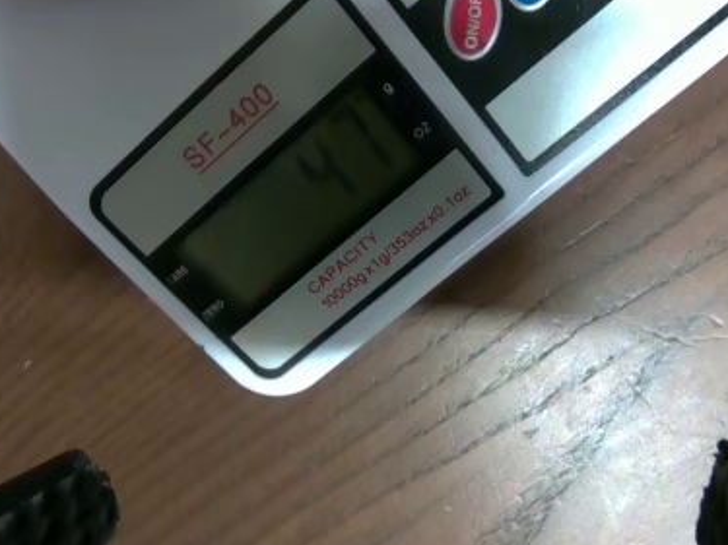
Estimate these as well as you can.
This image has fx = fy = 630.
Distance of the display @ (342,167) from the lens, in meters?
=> about 0.129 m
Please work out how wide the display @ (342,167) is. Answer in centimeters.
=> about 2.2 cm
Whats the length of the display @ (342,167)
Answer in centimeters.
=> about 5.1 cm
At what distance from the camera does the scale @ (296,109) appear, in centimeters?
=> about 12.5 cm
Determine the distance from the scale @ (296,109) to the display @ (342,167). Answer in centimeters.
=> about 1.5 cm
